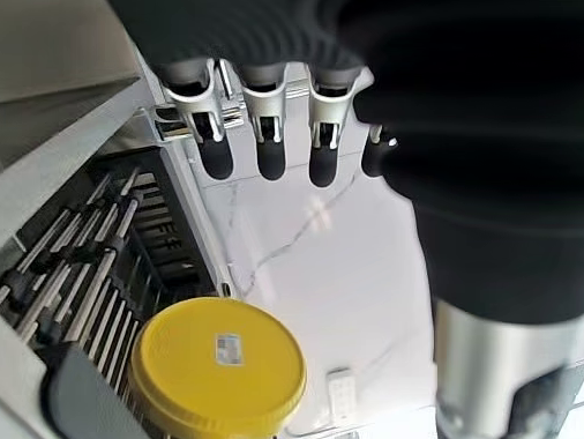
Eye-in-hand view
- Less than 4 in between the lens and pixel <526, 347>? (Y/N)
- Y
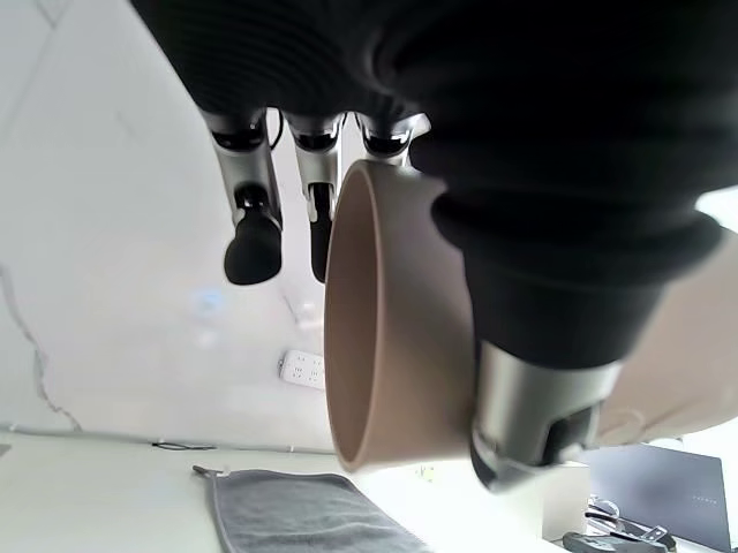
- Less than 40 in between the lens and pixel <309, 528>? (Y/N)
- Y
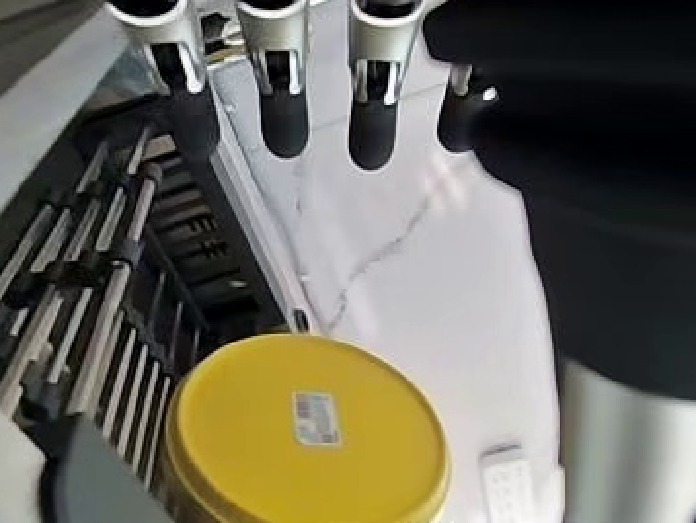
- Less than 23 in between the lens and pixel <377, 469>? (Y/N)
- Y
